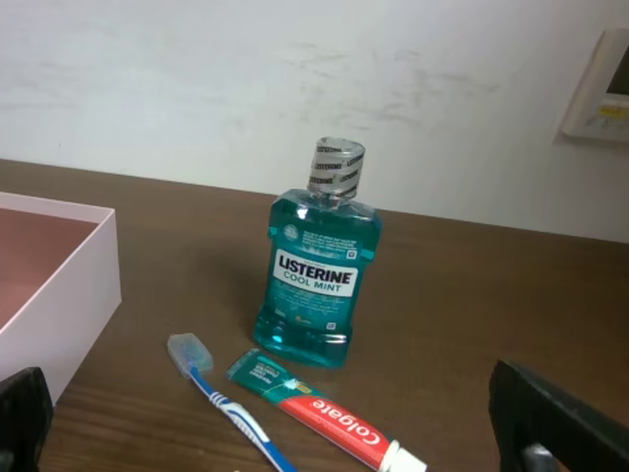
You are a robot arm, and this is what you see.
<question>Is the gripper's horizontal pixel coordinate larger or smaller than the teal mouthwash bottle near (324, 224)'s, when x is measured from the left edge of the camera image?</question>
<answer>Smaller</answer>
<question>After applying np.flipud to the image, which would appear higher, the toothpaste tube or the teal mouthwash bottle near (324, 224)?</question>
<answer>The toothpaste tube</answer>
